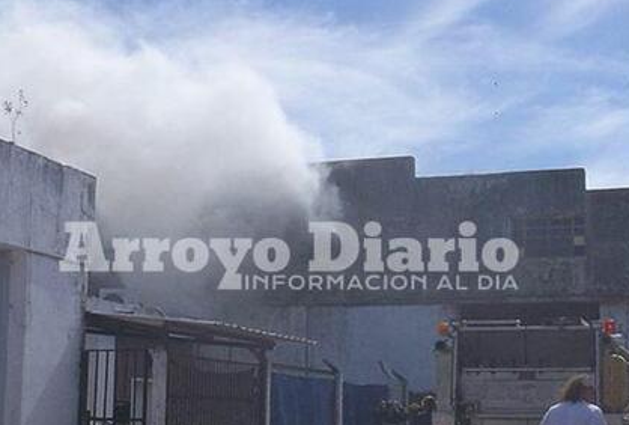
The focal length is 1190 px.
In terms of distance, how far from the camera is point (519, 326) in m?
14.7

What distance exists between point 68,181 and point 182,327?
7.46 ft

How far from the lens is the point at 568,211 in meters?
27.9

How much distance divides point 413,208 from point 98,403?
14.9 meters

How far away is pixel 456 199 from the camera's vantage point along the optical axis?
28422mm

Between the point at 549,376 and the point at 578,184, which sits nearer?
the point at 549,376

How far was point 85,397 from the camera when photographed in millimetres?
14565

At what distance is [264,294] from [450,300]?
4480 millimetres

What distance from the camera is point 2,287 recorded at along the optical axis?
13630 mm

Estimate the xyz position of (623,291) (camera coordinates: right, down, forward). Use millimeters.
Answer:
(6920, 1772, 26795)

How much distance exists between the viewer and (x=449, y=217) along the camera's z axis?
93.1 ft

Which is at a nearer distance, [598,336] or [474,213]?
[598,336]

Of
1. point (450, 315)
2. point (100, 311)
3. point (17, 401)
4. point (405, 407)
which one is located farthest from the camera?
point (450, 315)

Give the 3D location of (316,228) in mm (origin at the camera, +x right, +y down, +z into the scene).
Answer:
(54, 385, 28935)

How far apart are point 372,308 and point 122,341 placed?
40.9 ft

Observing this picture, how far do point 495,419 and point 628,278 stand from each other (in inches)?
535

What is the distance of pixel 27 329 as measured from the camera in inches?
531

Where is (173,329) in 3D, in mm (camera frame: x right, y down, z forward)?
(-1753, 1453, 14782)

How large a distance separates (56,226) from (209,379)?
2849 mm

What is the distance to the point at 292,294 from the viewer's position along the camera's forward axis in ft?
93.1

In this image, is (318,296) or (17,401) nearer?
(17,401)

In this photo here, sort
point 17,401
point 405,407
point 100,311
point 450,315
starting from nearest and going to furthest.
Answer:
point 17,401 → point 100,311 → point 405,407 → point 450,315

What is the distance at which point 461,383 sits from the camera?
1462 centimetres
